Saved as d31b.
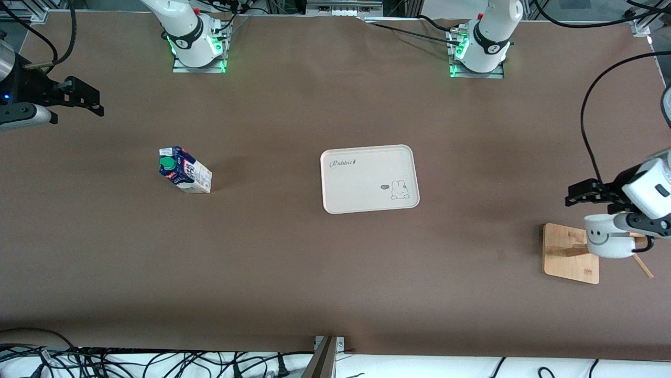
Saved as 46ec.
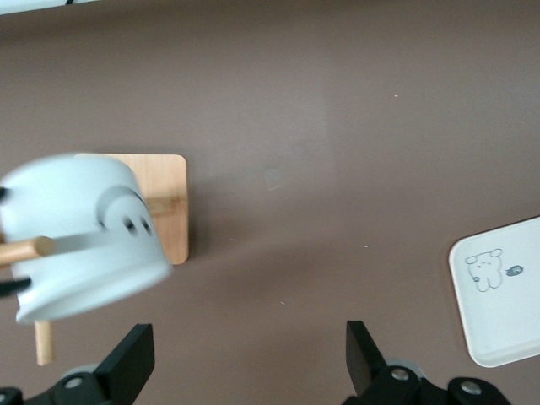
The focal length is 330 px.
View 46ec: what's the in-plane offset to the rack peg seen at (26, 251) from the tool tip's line Move the gripper 115 mm to the left and 39 mm up.
